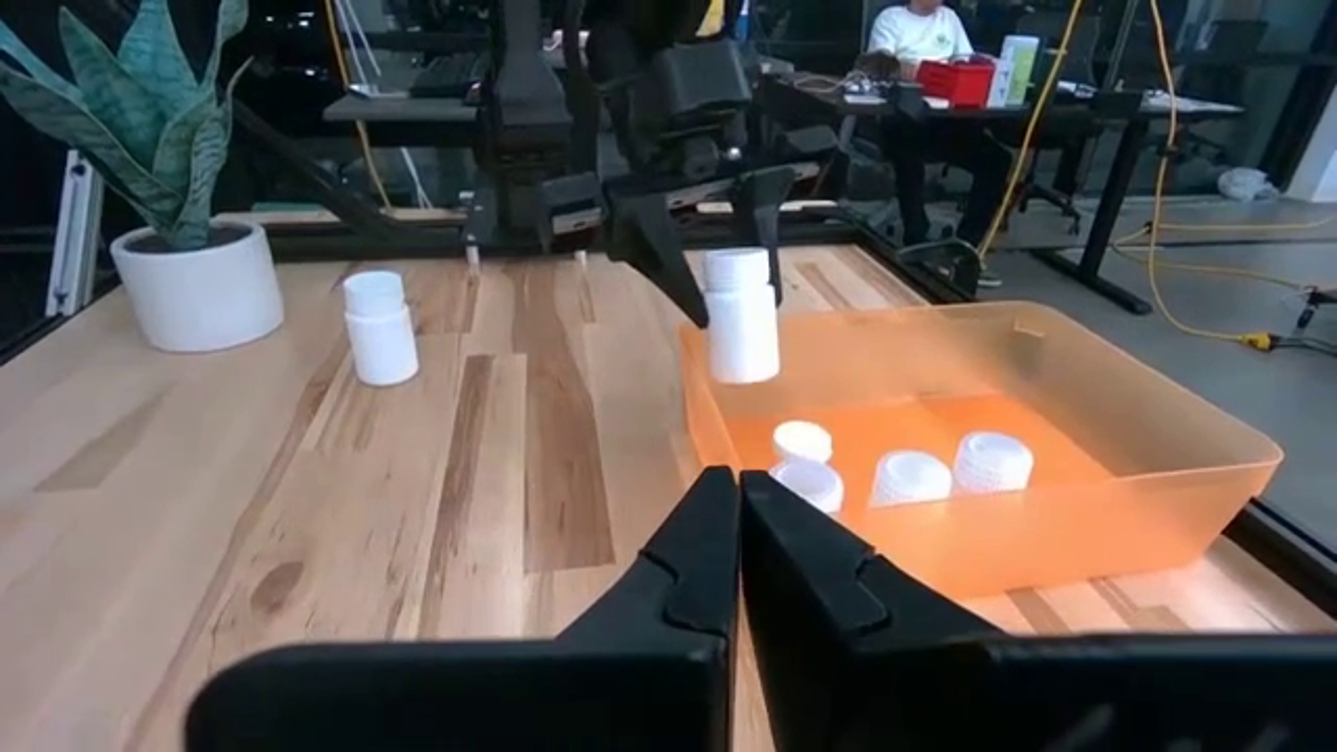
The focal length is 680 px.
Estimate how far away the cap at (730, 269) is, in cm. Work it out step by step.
True size ≈ 3.5 cm
Edges: (704, 271), (769, 267)
Size in the image = √((769 − 704)² + (271 − 267)²) = 65 px
Depth = focal length × true size ÷ size in the image = 680 × 3.5 ÷ 65 = 36.6 cm
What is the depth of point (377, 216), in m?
0.688
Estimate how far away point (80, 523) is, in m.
0.338
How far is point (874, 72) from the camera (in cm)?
262.8
